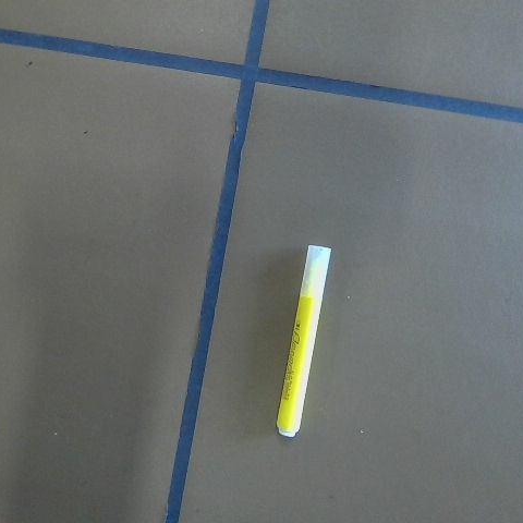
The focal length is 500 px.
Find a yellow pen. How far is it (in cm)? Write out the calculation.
Pixel: (317, 255)
Endpoints: (286, 435), (320, 246)
Size in the image = sqrt((320 - 286)^2 + (435 - 246)^2) = 192 px
Actual size: about 13.2 cm
Distance from the camera = focal length * actual size / size in the image = 500 * 13.2 / 192 = 34.4 cm
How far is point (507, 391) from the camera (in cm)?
35.1
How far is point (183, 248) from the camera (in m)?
0.361
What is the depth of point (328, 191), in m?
0.357
